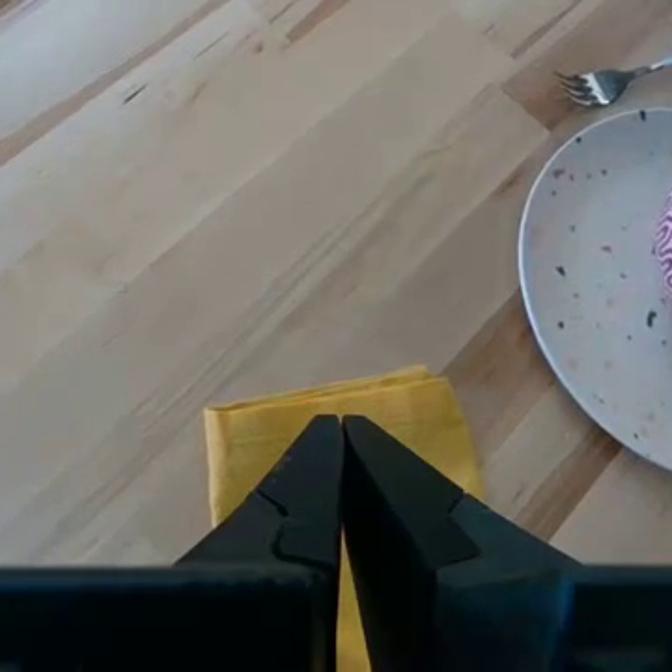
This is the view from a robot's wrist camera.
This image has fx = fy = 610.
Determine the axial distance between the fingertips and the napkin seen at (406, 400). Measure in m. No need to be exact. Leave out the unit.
0.15
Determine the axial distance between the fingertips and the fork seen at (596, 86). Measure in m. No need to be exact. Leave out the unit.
0.28
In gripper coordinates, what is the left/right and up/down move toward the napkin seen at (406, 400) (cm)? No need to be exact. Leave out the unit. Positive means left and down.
[-4, 6]
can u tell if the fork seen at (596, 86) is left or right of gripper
right
